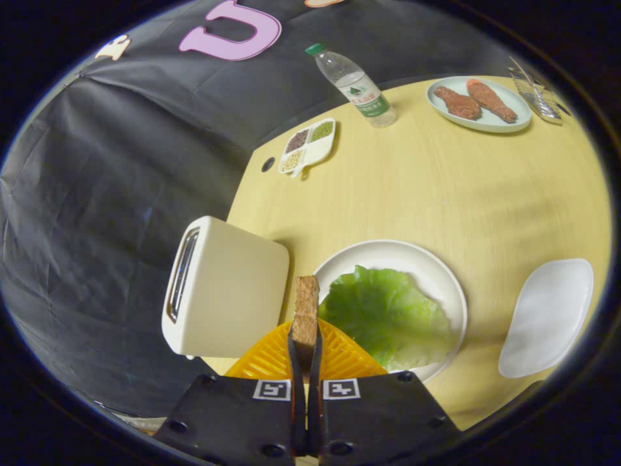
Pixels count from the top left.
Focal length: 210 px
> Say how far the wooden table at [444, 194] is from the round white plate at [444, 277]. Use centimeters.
~12.7 centimeters
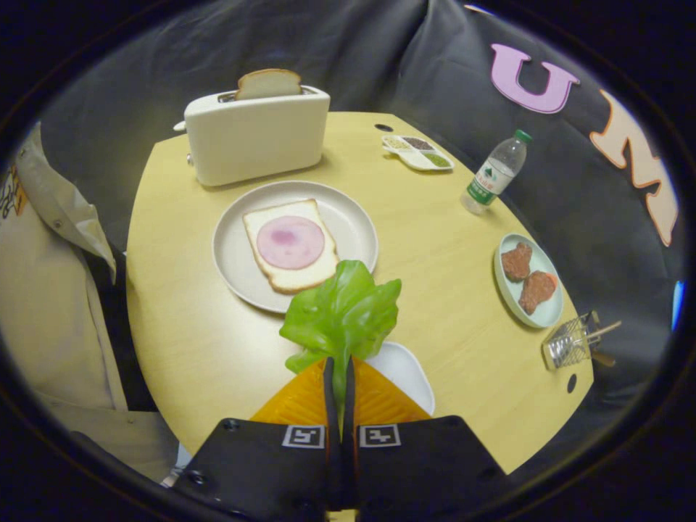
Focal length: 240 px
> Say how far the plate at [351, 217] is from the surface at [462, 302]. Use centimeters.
~21.3 centimeters
